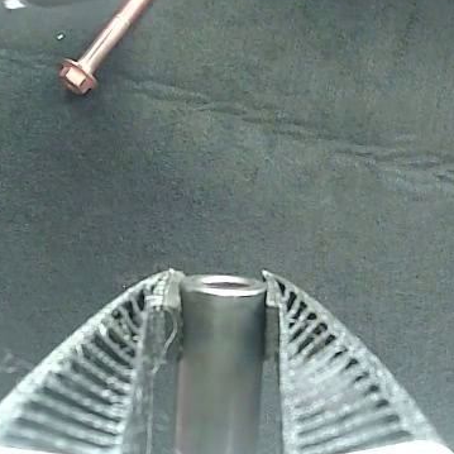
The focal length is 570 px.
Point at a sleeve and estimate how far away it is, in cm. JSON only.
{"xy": [220, 368], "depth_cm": 13.2}
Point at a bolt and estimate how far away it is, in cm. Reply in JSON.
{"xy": [108, 37], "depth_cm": 32.3}
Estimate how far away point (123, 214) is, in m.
0.311
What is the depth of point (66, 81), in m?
0.312
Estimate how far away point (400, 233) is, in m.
0.334
